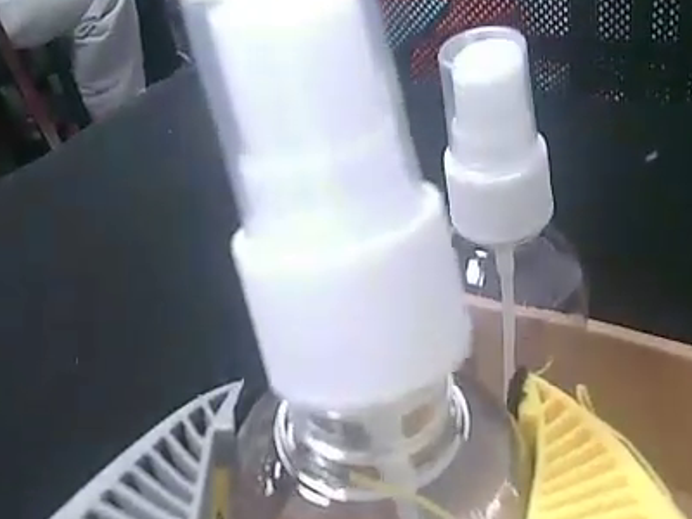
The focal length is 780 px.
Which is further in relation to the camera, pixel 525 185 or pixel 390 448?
pixel 525 185

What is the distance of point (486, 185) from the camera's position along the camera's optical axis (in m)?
0.161

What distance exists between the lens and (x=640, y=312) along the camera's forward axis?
1.020ft

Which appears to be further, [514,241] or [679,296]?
[679,296]

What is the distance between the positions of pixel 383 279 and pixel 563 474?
0.038m

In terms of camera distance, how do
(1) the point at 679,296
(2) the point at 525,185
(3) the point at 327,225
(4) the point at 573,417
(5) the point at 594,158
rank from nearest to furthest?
1. (3) the point at 327,225
2. (4) the point at 573,417
3. (2) the point at 525,185
4. (1) the point at 679,296
5. (5) the point at 594,158

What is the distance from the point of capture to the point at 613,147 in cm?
42.2

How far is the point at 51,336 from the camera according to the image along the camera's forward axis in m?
0.357

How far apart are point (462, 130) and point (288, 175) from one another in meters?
0.082

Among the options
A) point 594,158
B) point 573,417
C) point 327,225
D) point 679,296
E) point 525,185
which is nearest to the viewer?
point 327,225

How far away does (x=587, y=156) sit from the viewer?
16.49 inches

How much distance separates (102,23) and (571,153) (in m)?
1.390

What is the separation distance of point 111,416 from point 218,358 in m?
0.047

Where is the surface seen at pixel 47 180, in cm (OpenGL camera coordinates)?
(-18.3, 4.8, -48.9)

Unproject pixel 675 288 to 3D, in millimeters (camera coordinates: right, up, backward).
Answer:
(135, -12, -321)

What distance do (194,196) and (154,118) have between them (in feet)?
0.411

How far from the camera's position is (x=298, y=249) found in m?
0.085

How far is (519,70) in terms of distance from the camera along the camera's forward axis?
148 mm

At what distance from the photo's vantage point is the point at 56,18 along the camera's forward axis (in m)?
1.540

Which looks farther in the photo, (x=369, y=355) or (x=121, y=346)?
(x=121, y=346)

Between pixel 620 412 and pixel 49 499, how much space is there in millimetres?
195

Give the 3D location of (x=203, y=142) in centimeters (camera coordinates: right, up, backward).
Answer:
(-9.0, 7.4, -50.0)

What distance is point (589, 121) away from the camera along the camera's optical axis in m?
0.450
